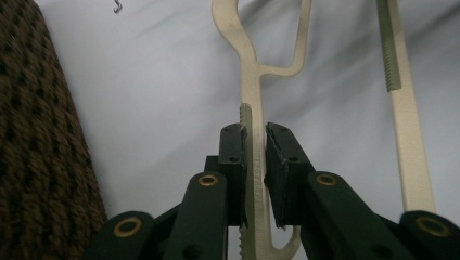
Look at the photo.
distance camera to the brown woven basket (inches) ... 4.4
